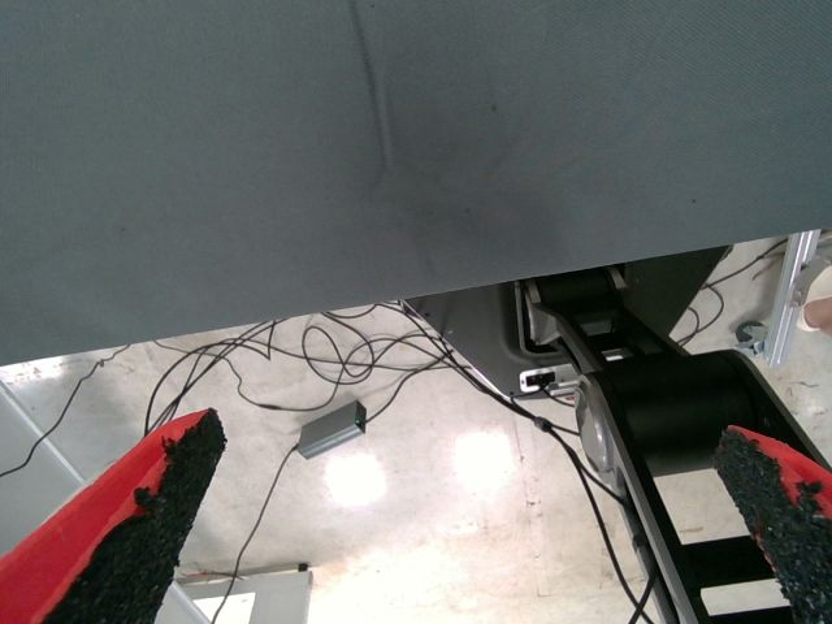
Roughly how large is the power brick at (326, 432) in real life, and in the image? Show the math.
True span ≈ 24.3 cm
Edge pixels: (296, 447), (366, 413)
Apparent span = sqrt((366 - 296)^2 + (447 - 413)^2) = 78 px
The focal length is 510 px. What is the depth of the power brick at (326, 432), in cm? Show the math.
Depth = focal length * true span / apparent span = 510 * 24.3 / 78 = 158.9 cm
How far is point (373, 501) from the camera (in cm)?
184.8
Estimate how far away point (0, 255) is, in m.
0.23
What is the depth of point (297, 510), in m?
1.87
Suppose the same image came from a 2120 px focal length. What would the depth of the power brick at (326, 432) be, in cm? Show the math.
Depth = focal length * true span / apparent span = 2120 * 24.3 / 78 = 660.5 cm
